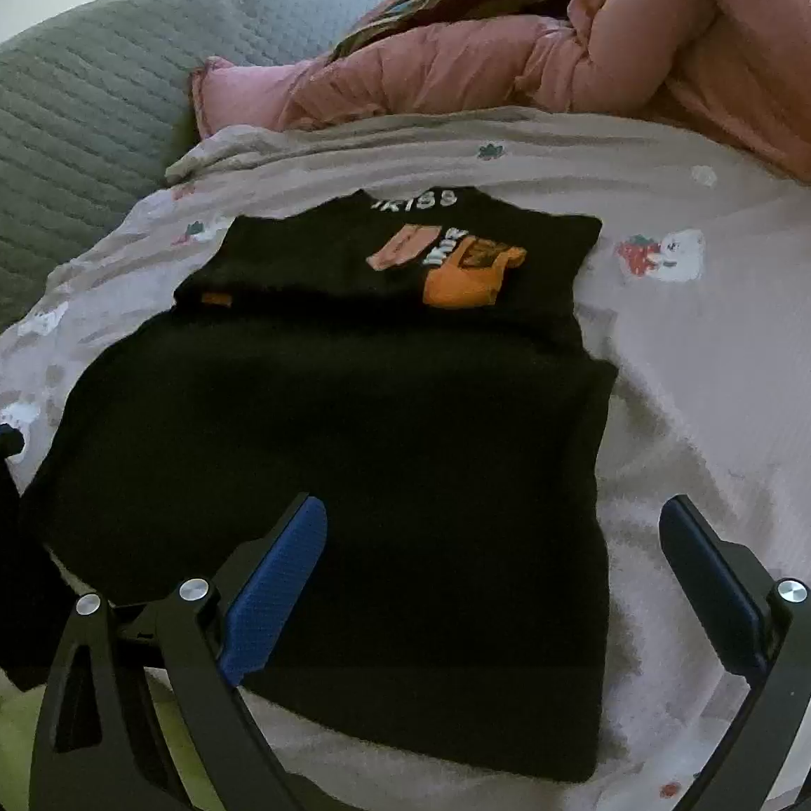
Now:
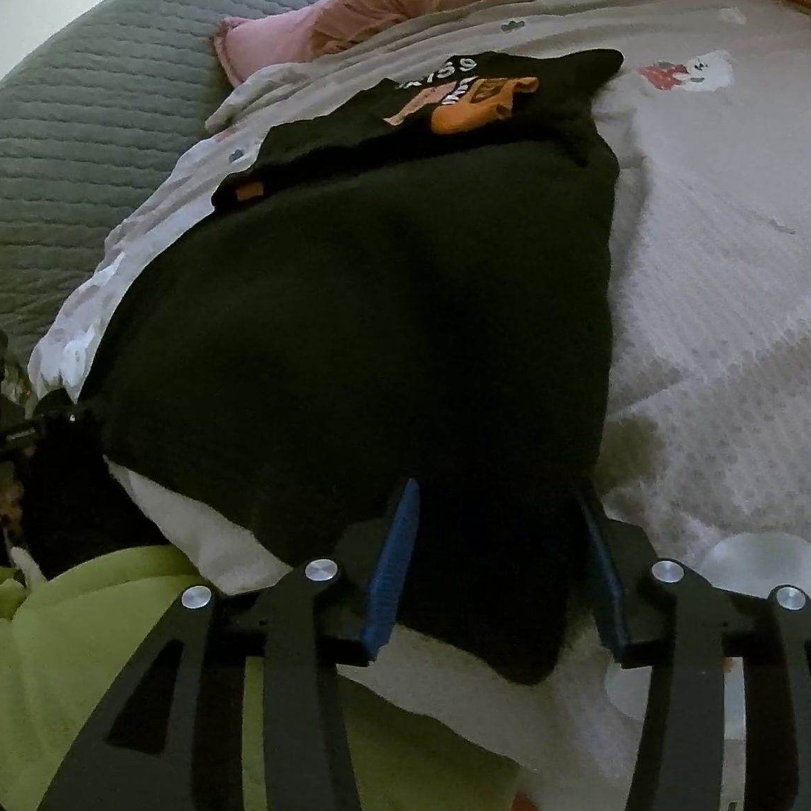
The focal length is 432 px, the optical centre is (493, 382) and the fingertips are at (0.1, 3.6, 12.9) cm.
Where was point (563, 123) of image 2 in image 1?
[553, 327]
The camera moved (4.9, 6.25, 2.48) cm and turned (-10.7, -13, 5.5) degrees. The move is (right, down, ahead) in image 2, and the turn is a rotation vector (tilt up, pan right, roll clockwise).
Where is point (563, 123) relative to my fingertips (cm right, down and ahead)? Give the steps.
Match in image 1: (553, 327)
Lens distortion: too large to triangulate
Estimated depth ≈ 21.7 cm
Right of the camera ≈ 4.1 cm
Down from the camera ≈ -15.1 cm
Offset = (right, down, depth) - fingertips = (4.1, -15.1, 21.7) - (0.1, 3.6, 12.9) = (4.0, -18.7, 8.8) cm
Between the fingers? no
